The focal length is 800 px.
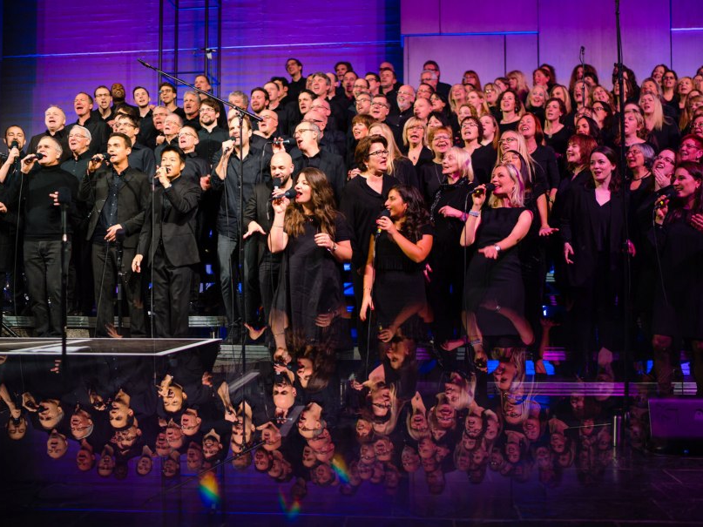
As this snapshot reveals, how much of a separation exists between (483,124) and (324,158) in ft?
3.89

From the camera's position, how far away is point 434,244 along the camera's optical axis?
16.3 feet

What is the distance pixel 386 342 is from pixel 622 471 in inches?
90.4

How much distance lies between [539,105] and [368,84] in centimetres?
158

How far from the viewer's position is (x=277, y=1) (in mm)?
10393

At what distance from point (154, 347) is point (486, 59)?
647 centimetres

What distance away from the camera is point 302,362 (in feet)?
13.1

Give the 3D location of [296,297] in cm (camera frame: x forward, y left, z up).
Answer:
(459, 32, -20)

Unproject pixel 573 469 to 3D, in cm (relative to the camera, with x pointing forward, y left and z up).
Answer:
(221, -62, -57)

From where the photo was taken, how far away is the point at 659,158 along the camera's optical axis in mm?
4857

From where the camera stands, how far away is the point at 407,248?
14.4ft

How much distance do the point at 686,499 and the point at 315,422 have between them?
1236mm

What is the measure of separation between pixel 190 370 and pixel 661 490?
2.42m

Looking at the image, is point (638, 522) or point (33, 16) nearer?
point (638, 522)

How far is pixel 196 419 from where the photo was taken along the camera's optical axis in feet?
9.35

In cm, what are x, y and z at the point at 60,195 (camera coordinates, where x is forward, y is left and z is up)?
(412, 150, 35)

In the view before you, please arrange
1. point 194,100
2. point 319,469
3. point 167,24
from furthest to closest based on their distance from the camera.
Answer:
point 167,24 > point 194,100 > point 319,469

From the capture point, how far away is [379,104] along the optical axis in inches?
241

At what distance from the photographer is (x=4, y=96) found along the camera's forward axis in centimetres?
1070

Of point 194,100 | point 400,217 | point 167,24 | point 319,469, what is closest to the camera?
point 319,469

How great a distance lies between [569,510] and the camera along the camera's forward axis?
189 centimetres

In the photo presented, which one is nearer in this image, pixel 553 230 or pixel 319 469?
pixel 319 469
